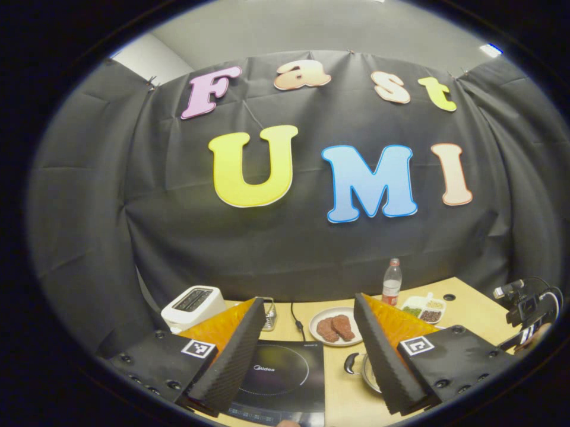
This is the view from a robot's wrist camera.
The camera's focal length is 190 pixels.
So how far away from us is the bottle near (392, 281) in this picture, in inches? The depth is 20.9 in.
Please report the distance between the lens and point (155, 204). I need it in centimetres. Somewhere near 72.7 cm.
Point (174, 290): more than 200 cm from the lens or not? No.
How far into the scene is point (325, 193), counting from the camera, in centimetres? It's about 67.9 cm away.
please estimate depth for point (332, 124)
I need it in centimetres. 64.5 cm, roughly.
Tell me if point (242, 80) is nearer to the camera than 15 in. No.
